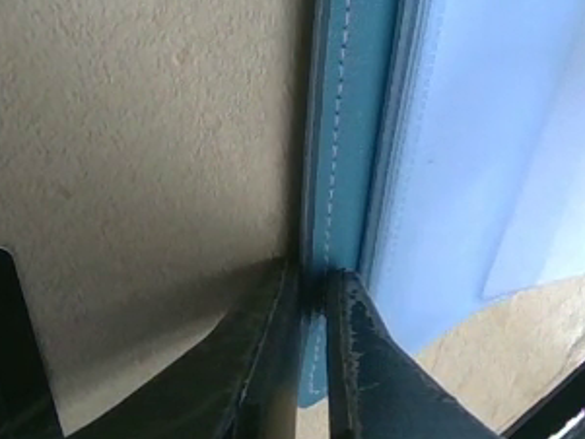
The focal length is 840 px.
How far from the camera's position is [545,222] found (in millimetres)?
175

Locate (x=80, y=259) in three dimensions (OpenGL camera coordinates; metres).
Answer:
(-0.030, -0.006, -0.124)

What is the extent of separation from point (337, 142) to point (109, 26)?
0.135 ft

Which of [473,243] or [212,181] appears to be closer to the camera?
[212,181]

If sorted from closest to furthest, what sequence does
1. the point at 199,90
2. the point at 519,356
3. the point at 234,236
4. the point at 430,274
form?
the point at 199,90, the point at 234,236, the point at 430,274, the point at 519,356

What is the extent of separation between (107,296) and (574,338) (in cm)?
17.3

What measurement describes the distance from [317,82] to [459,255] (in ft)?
0.19

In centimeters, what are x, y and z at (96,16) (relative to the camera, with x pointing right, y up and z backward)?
(-2.4, 2.5, -10.2)

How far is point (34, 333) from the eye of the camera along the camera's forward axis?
0.417ft

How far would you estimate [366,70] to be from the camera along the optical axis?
0.406 feet

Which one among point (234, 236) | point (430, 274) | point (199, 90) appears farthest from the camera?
point (430, 274)

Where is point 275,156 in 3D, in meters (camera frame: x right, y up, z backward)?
(-0.003, 0.010, -0.134)

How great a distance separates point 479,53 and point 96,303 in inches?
2.80

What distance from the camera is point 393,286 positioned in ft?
0.52

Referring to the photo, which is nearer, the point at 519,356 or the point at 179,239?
the point at 179,239

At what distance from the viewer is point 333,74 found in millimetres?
121

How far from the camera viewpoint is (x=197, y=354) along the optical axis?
102mm

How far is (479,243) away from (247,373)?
83mm

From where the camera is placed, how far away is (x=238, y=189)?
0.439ft

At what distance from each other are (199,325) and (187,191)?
3.1 cm

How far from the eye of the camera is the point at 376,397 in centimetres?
8.7

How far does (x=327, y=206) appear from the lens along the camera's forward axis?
139 millimetres

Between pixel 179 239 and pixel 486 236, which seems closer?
pixel 179 239
